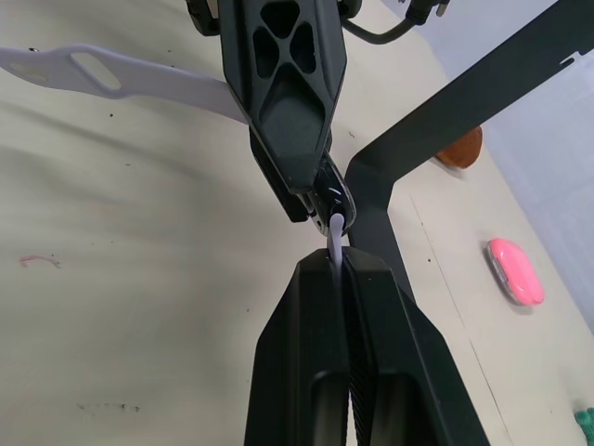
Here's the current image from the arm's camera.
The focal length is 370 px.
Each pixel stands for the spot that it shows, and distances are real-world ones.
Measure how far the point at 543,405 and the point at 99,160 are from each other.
approximately 42.5cm

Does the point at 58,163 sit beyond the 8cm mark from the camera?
yes

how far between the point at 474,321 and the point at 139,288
approximately 30.4cm

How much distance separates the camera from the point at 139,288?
approximately 16.5cm

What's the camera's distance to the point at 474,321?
approximately 34.2cm

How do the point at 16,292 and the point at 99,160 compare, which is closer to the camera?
the point at 16,292

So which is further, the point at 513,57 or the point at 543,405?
the point at 543,405

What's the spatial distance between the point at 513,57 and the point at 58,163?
approximately 26.3cm

